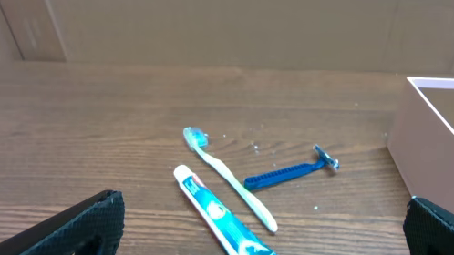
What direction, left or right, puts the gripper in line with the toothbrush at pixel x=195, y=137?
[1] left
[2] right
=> 1
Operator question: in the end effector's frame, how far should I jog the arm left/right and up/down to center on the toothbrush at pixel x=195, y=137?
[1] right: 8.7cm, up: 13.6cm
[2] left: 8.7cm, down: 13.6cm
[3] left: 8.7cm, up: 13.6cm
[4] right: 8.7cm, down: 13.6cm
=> 2
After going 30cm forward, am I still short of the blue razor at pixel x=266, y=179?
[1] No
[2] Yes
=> 1
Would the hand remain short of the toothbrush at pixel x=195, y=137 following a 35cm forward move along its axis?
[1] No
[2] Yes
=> 1
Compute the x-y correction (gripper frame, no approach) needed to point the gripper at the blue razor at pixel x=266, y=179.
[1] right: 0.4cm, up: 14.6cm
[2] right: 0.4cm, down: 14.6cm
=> 2
